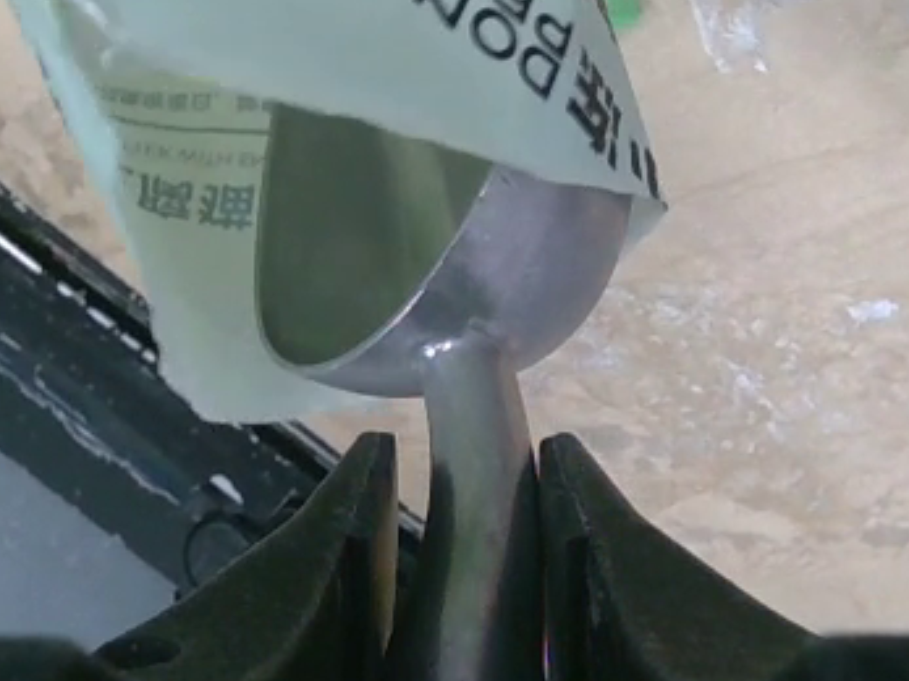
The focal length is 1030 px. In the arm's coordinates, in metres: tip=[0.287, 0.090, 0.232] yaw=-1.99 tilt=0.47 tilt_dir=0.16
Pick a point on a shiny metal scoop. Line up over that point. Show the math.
Shiny metal scoop: at (467, 485)
Going straight down, the gripper lands at: (657, 75)
Offset right in the image ≈ 0.005 m, ignoring height (the point only appears left of the landing spot because of the viewpoint)
Offset up in the image ≈ 0.007 m, ignoring height (the point only appears below the landing spot because of the viewpoint)
Image right, in the arm's axes = (cos(yaw), sin(yaw)) = (cos(-1.99), sin(-1.99)) = (-0.407, -0.913)
Image up, in the arm's axes = (-sin(yaw), cos(yaw)) = (0.913, -0.407)
Move = offset right × image right + offset up × image up = 0.005 × (-0.407, -0.913) + 0.007 × (0.913, -0.407) = (0.004, -0.007) m
New position = tip + move = (0.287, 0.090) + (0.004, -0.007) = (0.291, 0.083) m
Length of the move = √(0.004² + (-0.007)²) = 0.008 m
Lined up to begin with (within 0.02 m)? 0.008 < 0.02, so yes
